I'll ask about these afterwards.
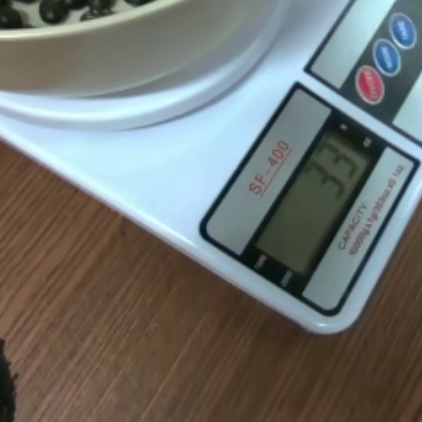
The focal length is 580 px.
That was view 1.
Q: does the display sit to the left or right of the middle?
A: right
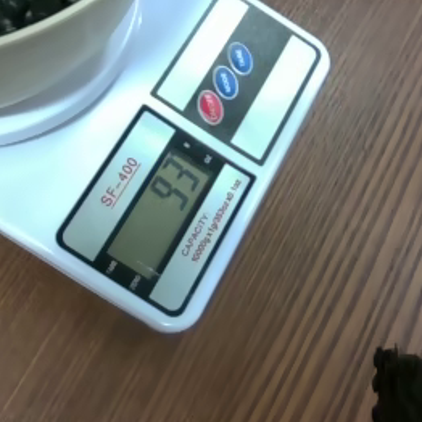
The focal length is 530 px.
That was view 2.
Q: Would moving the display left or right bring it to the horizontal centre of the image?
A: right
